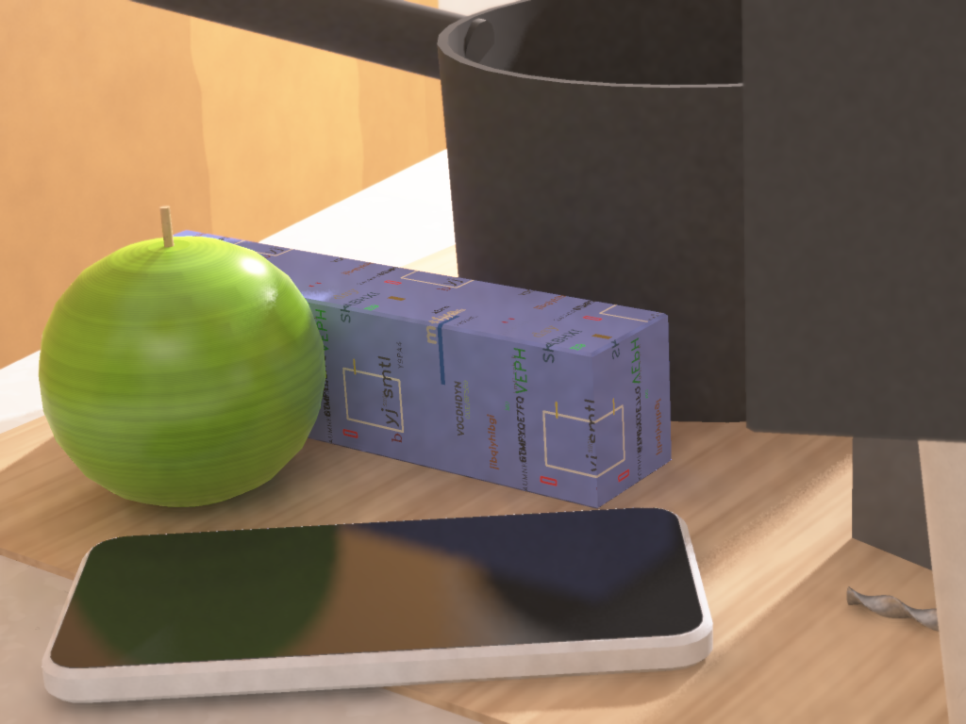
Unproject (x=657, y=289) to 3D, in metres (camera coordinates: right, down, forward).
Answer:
(0.048, -0.020, 0.546)

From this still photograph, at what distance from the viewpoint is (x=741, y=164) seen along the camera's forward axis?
52.8 cm

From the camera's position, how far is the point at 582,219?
0.548m

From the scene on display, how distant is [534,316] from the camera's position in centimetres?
52.0

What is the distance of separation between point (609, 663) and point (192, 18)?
66.9 centimetres

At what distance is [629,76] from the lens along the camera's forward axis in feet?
2.244

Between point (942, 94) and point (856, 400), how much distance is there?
0.045 meters

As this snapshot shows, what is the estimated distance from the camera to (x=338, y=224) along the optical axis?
0.773m

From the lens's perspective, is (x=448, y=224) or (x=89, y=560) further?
(x=448, y=224)

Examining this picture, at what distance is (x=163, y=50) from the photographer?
100.5 cm

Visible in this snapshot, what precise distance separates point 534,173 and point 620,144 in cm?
3.0

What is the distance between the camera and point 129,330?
1.593ft

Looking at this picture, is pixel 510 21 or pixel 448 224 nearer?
pixel 510 21

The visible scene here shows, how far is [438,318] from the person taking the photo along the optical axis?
0.523 meters

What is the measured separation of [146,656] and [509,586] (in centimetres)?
8.2

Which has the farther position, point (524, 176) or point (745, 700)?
point (524, 176)

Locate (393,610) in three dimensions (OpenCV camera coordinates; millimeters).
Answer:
(-20, 55, 442)
